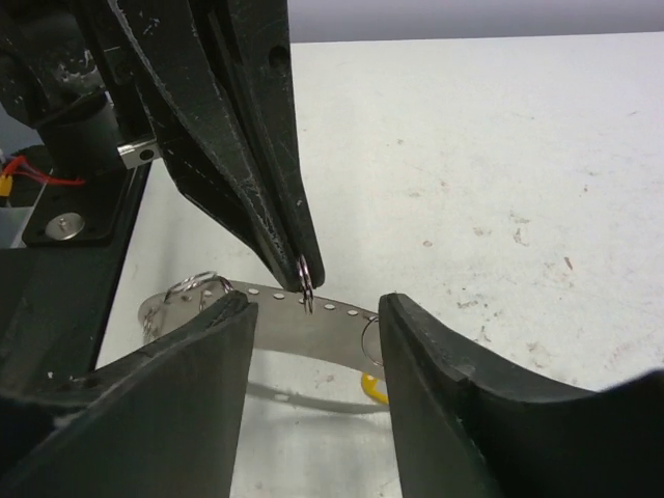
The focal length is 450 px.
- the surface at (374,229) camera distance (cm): 37
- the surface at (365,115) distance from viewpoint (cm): 49
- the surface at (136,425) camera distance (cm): 6
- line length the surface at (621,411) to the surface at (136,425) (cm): 5
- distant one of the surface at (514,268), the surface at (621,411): surface at (514,268)
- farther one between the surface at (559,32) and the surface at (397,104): surface at (559,32)
